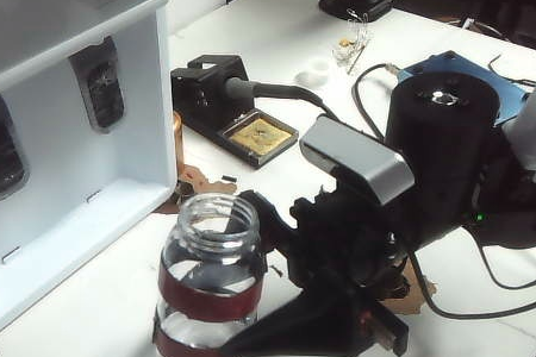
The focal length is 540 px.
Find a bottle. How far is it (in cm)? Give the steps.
Pixel: (211, 261)
Opposite edges: (159, 283), (259, 296)
Size in the image = sqrt((259 - 159)**2 + (296 - 283)**2) = 101 px
Real size ~ 5.7 cm
Distance from the camera = focal length * real size / size in the image = 540 * 5.7 / 101 = 30.5 cm
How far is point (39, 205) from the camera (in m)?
0.478
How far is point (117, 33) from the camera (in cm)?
42.7
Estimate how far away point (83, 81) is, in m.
0.393
